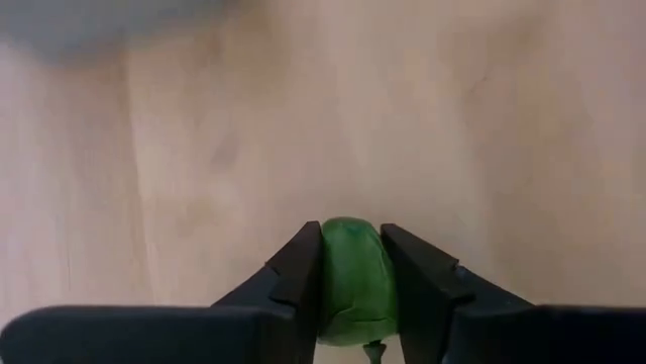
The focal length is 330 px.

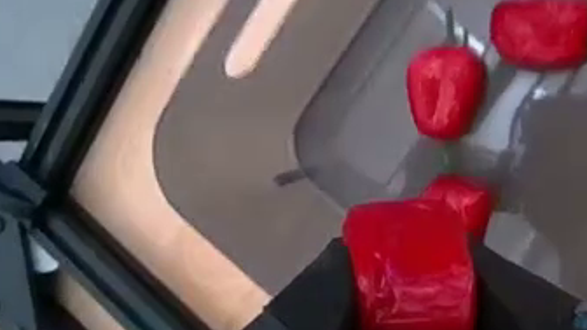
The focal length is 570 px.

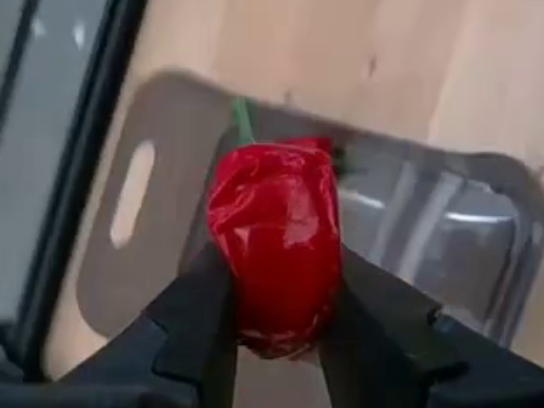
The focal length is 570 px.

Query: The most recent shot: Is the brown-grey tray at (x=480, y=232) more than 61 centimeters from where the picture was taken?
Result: no
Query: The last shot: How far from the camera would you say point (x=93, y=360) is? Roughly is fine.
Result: ~6 centimeters
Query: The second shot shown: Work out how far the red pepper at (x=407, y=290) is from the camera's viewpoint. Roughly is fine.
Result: ~8 centimeters
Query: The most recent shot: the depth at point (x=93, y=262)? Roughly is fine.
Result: ~38 centimeters
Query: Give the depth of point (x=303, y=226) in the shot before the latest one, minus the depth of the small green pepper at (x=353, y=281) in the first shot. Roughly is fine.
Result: 17 centimeters
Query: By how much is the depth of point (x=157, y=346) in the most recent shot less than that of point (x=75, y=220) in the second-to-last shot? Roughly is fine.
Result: 24 centimeters
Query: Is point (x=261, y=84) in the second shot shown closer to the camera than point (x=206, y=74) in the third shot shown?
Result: yes
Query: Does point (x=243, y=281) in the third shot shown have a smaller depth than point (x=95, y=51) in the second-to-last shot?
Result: yes
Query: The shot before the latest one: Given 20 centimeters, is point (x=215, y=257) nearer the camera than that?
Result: no
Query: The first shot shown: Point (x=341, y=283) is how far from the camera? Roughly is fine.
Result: ~8 centimeters
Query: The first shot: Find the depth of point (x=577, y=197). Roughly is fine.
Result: ~12 centimeters
